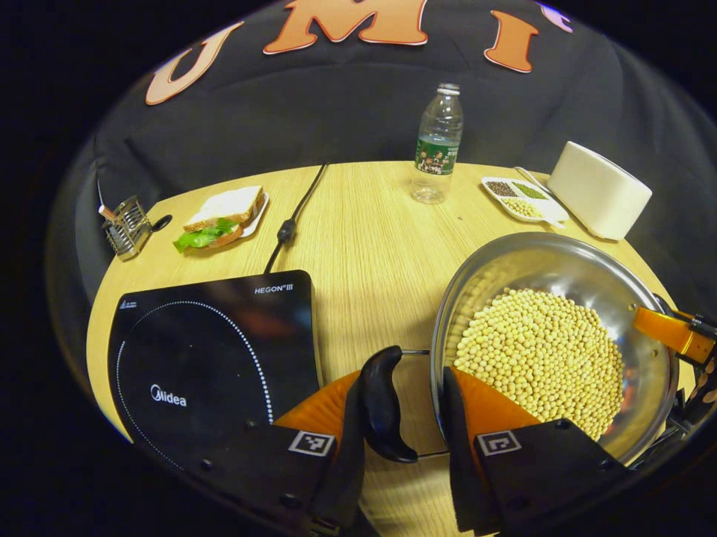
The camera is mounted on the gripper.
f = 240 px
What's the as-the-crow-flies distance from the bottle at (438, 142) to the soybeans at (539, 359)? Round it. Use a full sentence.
The direct distance between the bottle at (438, 142) and the soybeans at (539, 359) works out to 0.30 m.

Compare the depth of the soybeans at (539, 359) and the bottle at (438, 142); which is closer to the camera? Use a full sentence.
Looking at the soybeans at (539, 359) and the bottle at (438, 142), the camera sits closer to the soybeans.

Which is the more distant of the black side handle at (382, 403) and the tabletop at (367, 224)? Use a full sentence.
Comparing the black side handle at (382, 403) with the tabletop at (367, 224), the object at greater depth is the tabletop.

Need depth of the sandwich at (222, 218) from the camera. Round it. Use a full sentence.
Measured from the camera, the sandwich at (222, 218) is 0.28 m away.

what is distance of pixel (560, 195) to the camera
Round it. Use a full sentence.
Measured from the camera, pixel (560, 195) is 0.35 m away.

